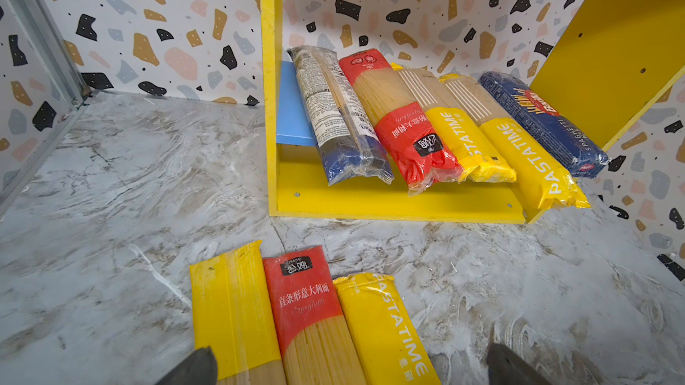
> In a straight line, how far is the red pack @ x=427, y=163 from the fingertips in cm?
25.7 cm
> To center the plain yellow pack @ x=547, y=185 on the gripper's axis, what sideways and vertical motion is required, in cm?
right: 24.1 cm, down: 3.4 cm
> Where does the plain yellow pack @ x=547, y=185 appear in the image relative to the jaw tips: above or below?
above
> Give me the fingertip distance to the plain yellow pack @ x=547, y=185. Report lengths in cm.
34.4 cm
